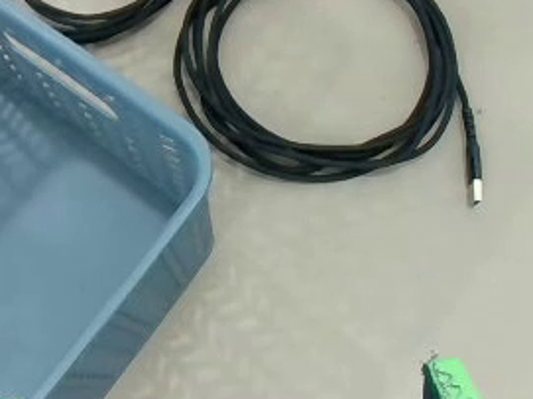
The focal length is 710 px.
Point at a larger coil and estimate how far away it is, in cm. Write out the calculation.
Pixel: (319, 61)
Endpoints: (179, 34), (456, 70)
Size in pixels = √((456 − 179)² + (70 − 34)²) = 279 px
True size ≈ 17.0 cm
Distance = focal length × true size ÷ size in pixels = 710 × 17.0 ÷ 279 = 43.3 cm
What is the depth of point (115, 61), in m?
0.444
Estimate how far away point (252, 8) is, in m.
0.446
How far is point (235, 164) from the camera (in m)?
0.417
